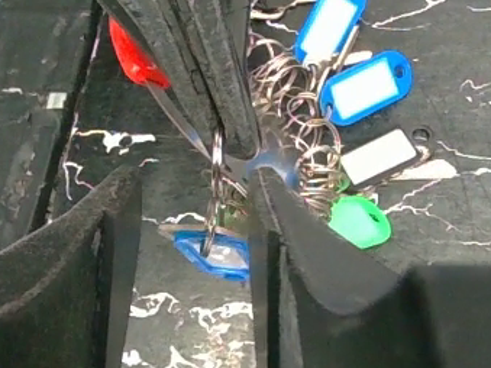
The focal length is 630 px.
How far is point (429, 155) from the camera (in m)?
0.27
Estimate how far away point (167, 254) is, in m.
0.28
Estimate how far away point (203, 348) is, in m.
0.26
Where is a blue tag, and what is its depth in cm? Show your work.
Pixel: (370, 87)
Edges: (323, 109), (410, 66)
Size in the image = sqrt((410 - 323)^2 + (109 - 66)^2) = 97 px
Real size ≈ 4.4 cm
Distance from the camera = focal length * real size / size in the image = 630 * 4.4 / 97 = 28.6 cm
